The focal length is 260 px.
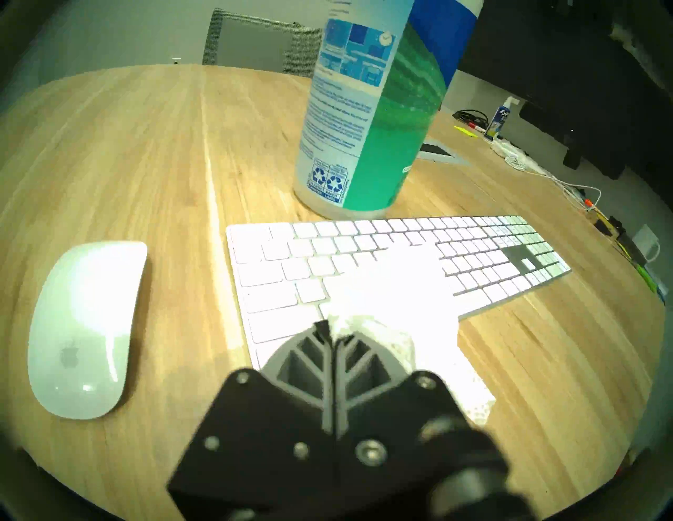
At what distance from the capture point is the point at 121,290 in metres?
0.119

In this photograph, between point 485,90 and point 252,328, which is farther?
point 485,90

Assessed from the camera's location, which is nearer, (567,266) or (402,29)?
(402,29)

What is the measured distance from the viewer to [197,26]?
1659 millimetres

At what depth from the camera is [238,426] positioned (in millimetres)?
58

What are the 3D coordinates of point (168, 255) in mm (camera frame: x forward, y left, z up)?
(162, 111, 2)

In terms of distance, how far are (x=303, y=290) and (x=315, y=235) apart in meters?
0.055

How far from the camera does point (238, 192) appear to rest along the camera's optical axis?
0.232 meters

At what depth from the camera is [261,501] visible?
0.131 feet

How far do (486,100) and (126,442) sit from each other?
5.344 feet

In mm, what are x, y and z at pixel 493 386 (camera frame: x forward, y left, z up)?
(156, -106, -86)

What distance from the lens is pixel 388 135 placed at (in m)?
0.184

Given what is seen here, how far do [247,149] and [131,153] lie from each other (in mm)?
128

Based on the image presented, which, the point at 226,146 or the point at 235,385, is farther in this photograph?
the point at 226,146

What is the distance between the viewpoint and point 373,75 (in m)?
0.155

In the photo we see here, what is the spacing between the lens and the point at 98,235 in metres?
0.156

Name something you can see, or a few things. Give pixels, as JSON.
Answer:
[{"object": "disinfecting wipe", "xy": [393, 290]}, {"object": "white mouse", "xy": [85, 327]}]

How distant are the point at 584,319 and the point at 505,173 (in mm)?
473
